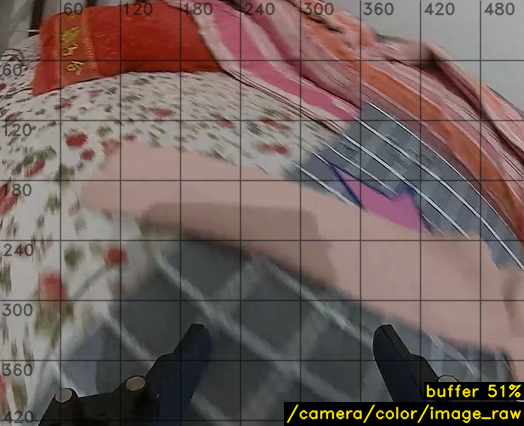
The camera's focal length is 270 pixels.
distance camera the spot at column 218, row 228 ~149 mm
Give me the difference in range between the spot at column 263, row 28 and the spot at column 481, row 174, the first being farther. ~146 mm
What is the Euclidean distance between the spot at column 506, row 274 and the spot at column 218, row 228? ~337 mm
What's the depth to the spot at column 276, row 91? ~395 mm
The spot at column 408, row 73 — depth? ~364 mm
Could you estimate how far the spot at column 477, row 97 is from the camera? ~293 mm
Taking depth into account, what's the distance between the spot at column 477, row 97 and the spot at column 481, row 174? ~123 mm
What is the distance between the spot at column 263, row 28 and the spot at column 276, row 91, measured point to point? ~190 mm
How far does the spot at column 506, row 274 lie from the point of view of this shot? ~229 mm
